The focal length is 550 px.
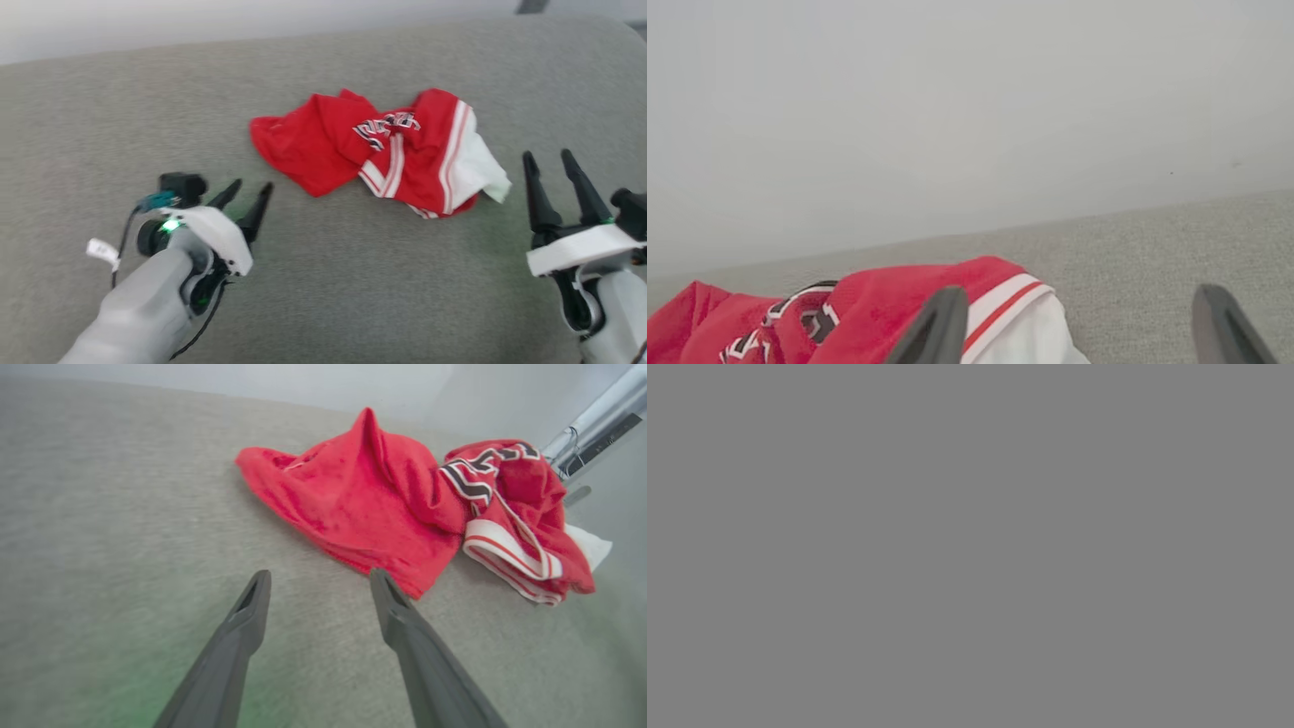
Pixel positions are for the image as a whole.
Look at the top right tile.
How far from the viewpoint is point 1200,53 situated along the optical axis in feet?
1.63

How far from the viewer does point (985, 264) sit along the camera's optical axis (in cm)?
25.9

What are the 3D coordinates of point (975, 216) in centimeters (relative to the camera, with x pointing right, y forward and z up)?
(0.7, 61.2, -3.8)

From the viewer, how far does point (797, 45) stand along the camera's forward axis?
22.04 inches

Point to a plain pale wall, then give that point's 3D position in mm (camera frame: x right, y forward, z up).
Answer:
(855, 28), at (-103, 543, 141)

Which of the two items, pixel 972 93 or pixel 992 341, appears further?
pixel 972 93

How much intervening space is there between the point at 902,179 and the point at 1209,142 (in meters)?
0.32

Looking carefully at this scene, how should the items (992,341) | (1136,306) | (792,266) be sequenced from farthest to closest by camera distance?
(792,266) > (1136,306) > (992,341)

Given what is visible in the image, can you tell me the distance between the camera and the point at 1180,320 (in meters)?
0.27

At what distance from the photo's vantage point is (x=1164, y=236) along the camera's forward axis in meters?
0.35

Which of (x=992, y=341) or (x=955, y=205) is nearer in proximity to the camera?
(x=992, y=341)

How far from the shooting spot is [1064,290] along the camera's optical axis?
0.32 m

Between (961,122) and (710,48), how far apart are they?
0.805 ft

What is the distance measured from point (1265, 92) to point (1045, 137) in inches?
8.65

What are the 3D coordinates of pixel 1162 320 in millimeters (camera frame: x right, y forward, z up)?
(99, 272, -72)

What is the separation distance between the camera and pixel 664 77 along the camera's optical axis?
60.0 centimetres

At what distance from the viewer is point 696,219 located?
678mm

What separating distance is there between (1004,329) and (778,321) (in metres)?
0.09
